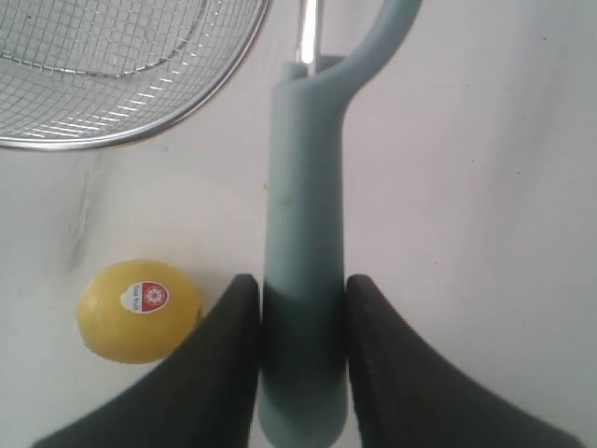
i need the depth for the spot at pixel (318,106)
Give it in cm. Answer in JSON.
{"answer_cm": 11.3}

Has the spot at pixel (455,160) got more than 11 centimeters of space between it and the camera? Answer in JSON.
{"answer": true}

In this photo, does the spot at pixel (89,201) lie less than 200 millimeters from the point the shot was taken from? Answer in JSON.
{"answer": false}

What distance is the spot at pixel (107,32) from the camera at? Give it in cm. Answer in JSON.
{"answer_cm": 27.4}

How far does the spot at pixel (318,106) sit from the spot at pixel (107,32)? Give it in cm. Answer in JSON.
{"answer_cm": 21.3}

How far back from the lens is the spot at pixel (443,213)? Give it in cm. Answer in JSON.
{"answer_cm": 27.6}

